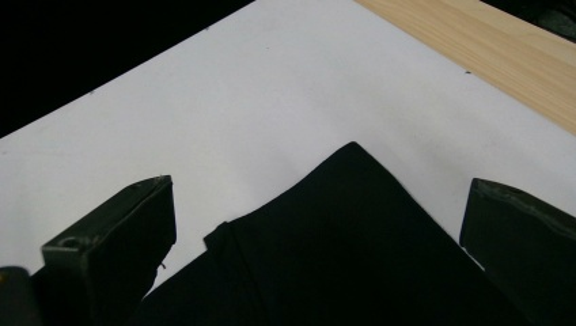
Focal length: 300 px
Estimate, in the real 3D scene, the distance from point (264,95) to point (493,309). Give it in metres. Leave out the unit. 0.191
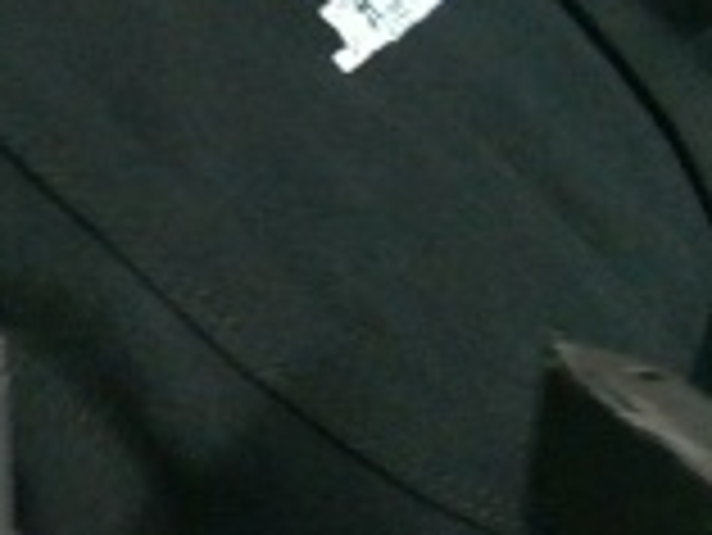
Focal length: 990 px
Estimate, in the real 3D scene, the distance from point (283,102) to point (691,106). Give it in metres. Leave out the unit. 0.095
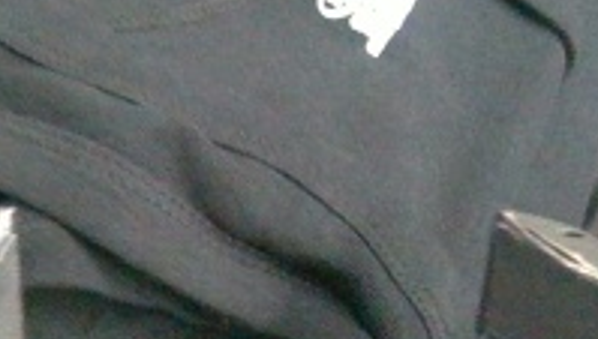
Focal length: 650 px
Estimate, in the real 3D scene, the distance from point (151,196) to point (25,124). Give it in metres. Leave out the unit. 0.029
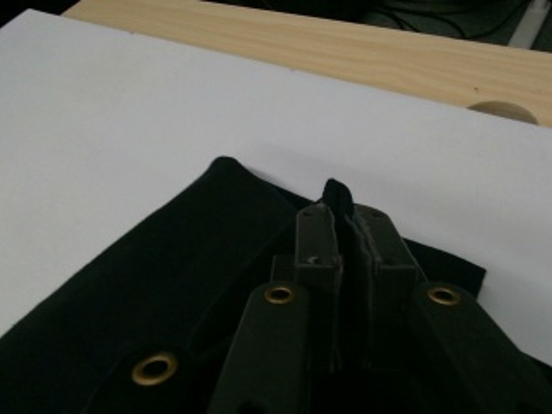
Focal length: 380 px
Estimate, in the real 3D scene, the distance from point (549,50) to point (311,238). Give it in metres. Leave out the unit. 1.448
